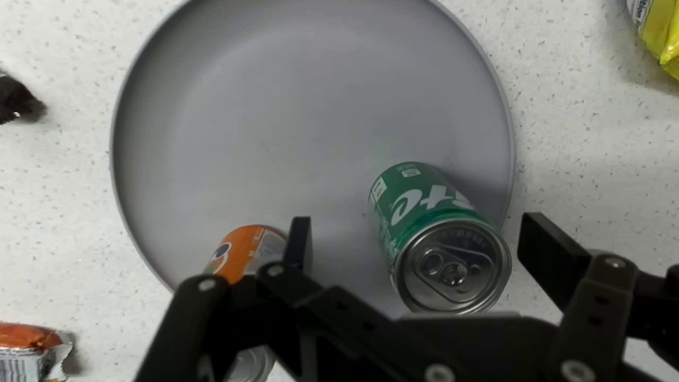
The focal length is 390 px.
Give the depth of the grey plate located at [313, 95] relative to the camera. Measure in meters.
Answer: 0.252 m
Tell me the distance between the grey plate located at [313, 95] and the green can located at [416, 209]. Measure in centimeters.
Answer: 10.8 cm
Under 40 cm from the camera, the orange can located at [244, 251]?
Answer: yes
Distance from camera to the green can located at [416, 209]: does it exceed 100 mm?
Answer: yes
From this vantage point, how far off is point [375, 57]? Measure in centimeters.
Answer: 24.7 cm
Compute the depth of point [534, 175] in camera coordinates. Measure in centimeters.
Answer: 27.5 cm
